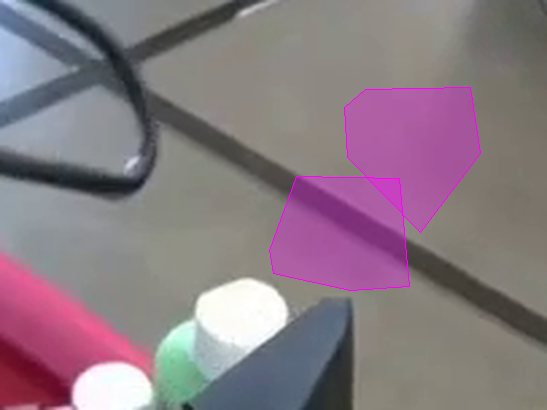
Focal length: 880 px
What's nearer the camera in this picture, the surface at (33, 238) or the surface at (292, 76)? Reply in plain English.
Going with the surface at (33, 238).
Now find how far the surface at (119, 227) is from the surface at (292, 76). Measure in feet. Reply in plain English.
Straight line: 2.4 feet.
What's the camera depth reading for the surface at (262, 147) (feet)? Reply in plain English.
About 6.7 feet.
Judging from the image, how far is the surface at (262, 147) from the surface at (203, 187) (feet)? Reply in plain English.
About 0.7 feet.
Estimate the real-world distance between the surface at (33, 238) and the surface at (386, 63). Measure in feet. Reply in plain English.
~3.7 feet
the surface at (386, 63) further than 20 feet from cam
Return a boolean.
False
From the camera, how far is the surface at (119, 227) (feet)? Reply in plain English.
5.8 feet or so.
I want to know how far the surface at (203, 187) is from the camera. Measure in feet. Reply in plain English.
It's 6.3 feet away.
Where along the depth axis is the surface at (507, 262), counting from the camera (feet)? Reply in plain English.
It's about 6.1 feet away.
